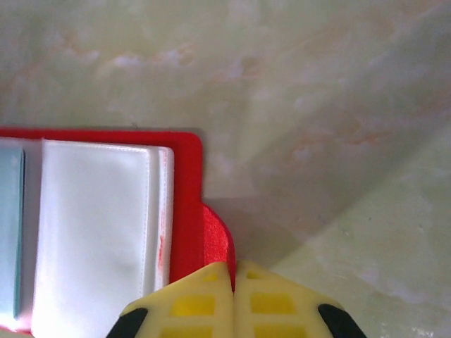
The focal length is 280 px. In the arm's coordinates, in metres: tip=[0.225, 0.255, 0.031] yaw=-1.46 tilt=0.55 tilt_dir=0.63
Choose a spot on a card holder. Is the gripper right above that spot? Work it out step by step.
Card holder: pixel (103, 249)
Going straight down, the gripper lands at: (247, 259)
Offset right in the image: about -0.062 m
Offset up in the image: about 0.004 m
Image right, in the arm's axes = (cos(yaw), sin(yaw)) = (cos(-1.46), sin(-1.46)) = (0.111, -0.994)
Image up, in the arm's axes = (-sin(yaw), cos(yaw)) = (0.994, 0.111)
Move = offset right * image right + offset up * image up = -0.062 * (0.111, -0.994) + 0.004 * (0.994, 0.111) = (-0.003, 0.062) m
Goal = tip + move = (0.225, 0.255) + (-0.003, 0.062) = (0.222, 0.317) m
Distance to move = sqrt((-0.003)^2 + 0.062^2) = 0.062 m
Lined up (within 0.02 m)? 0.062 >= 0.02, so no
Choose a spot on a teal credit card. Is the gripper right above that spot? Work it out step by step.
Teal credit card: pixel (11, 156)
Going straight down, the gripper lands at: (247, 259)
Offset right in the image: about -0.113 m
Offset up in the image: about 0.047 m
Image right, in the arm's axes = (cos(yaw), sin(yaw)) = (cos(-1.46), sin(-1.46)) = (0.111, -0.994)
Image up, in the arm's axes = (-sin(yaw), cos(yaw)) = (0.994, 0.111)
Move = offset right * image right + offset up * image up = -0.113 * (0.111, -0.994) + 0.047 * (0.994, 0.111) = (0.034, 0.118) m
Goal = tip + move = (0.225, 0.255) + (0.034, 0.118) = (0.259, 0.373) m
Distance to move = sqrt(0.034^2 + 0.118^2) = 0.123 m
Lined up (within 0.02 m)? 0.123 >= 0.02, so no
